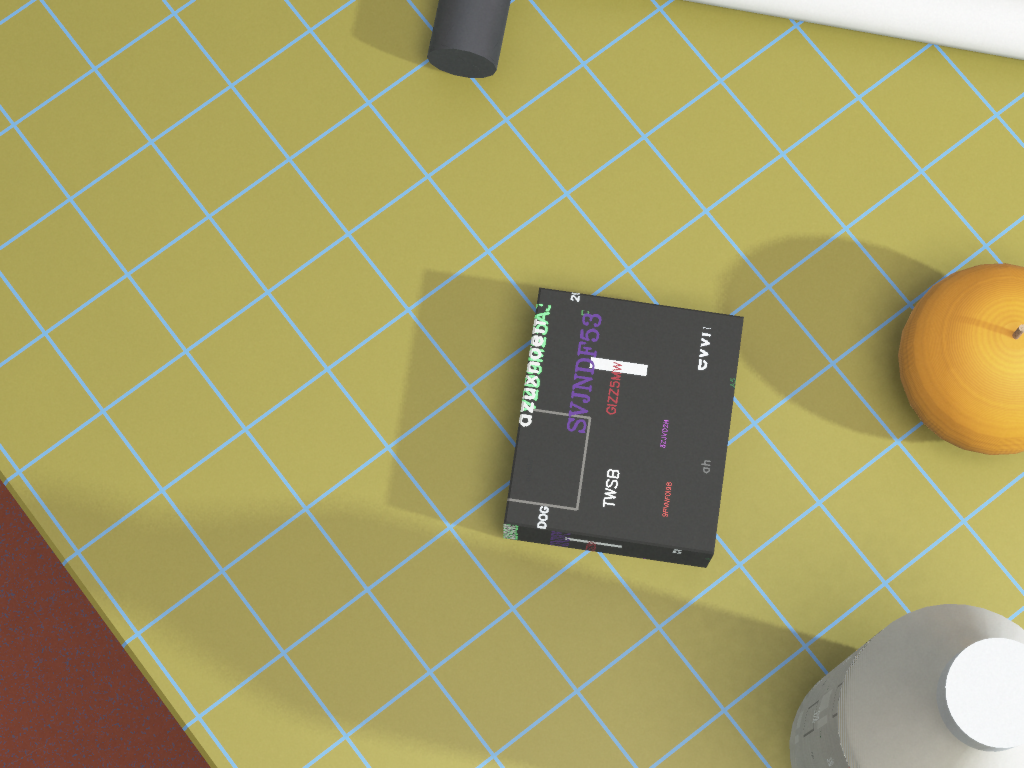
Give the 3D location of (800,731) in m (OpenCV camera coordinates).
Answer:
(0.100, 0.120, 0.766)

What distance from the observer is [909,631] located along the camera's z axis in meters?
0.66

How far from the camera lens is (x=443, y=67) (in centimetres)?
84.9

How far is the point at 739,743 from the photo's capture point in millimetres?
793

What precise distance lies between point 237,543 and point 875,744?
265 mm

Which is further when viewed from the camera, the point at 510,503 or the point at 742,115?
the point at 742,115

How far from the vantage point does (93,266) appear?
2.740 ft

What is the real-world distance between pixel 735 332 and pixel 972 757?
21.7 centimetres

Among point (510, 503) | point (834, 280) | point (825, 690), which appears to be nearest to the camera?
point (825, 690)

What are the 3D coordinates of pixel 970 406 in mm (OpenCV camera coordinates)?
(159, 8, 770)

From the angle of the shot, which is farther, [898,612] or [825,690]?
[898,612]

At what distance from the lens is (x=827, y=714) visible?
2.304 ft

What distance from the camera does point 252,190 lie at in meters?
0.84

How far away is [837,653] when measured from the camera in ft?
2.63

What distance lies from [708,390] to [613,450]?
0.134ft

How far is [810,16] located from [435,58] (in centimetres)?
14.4

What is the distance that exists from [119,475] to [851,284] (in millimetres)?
282

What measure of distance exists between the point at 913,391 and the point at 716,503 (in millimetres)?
81

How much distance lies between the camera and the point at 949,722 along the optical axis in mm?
611

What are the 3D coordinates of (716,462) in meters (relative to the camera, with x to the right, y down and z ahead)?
(0.073, 0.028, 0.787)

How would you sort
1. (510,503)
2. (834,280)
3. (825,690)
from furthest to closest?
(834,280) > (510,503) > (825,690)

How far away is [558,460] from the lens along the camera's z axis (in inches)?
30.98
